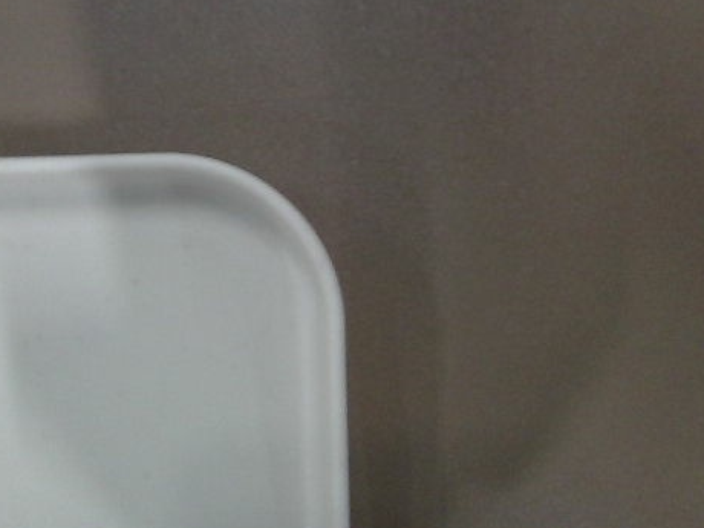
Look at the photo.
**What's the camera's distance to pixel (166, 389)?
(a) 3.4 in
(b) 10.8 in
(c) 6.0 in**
(c) 6.0 in

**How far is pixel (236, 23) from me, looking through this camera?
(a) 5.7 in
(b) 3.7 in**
(a) 5.7 in

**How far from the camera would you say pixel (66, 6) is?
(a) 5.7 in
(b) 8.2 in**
(a) 5.7 in

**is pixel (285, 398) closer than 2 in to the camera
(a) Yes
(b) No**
(b) No

